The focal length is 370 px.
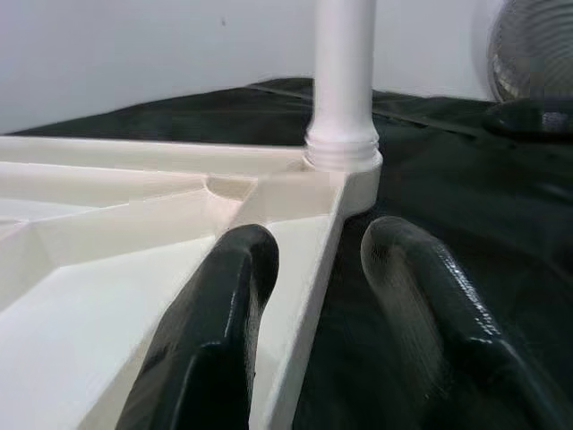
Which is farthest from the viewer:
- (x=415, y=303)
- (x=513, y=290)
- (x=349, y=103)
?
(x=349, y=103)

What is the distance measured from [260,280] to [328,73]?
0.686 feet

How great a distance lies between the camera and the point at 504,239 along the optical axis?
220 millimetres

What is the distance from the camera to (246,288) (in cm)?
6.7

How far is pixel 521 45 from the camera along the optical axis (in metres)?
0.502

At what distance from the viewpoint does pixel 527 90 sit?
0.525 meters

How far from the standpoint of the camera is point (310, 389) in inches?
5.17

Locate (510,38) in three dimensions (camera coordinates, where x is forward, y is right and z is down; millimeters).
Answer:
(504, 305, -244)

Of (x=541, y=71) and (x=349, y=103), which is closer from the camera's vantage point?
(x=349, y=103)

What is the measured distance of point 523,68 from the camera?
1.685ft

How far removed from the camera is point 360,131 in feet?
0.866

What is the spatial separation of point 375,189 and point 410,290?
0.205 meters

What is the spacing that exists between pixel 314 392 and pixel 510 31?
1.868 feet

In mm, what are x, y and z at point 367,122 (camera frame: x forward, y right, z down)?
(268, 56, -68)

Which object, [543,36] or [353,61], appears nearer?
[353,61]

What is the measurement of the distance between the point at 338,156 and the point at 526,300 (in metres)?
0.144

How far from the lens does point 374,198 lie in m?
0.271

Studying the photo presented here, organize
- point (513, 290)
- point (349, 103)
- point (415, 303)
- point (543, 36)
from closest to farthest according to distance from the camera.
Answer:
point (415, 303) → point (513, 290) → point (349, 103) → point (543, 36)

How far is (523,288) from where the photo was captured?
18.4cm

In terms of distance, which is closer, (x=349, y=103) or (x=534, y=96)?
(x=349, y=103)

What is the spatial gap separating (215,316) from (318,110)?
23.0cm

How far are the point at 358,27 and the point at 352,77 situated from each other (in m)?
0.031

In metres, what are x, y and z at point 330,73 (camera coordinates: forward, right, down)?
(0.253, 0.028, -0.098)
